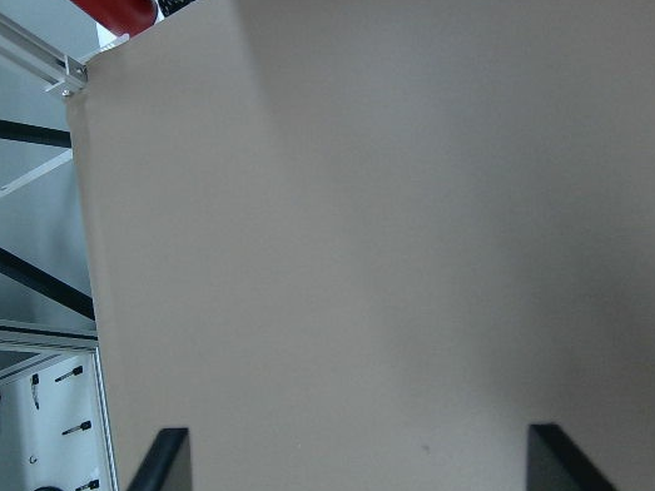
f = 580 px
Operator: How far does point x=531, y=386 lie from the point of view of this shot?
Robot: Point x=531, y=386 sits about 0.392 m away.
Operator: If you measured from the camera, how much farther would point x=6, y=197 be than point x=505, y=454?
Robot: It's 1.151 m farther away.
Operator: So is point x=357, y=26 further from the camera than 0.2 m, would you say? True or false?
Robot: true
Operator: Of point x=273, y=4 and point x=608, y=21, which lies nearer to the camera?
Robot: I'd say point x=608, y=21.
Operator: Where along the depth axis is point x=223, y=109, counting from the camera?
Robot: Maybe 0.520 m.
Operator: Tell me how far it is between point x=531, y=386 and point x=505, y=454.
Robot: That's roughly 0.047 m.
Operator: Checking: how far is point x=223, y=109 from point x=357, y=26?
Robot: Roughly 0.138 m in a straight line.
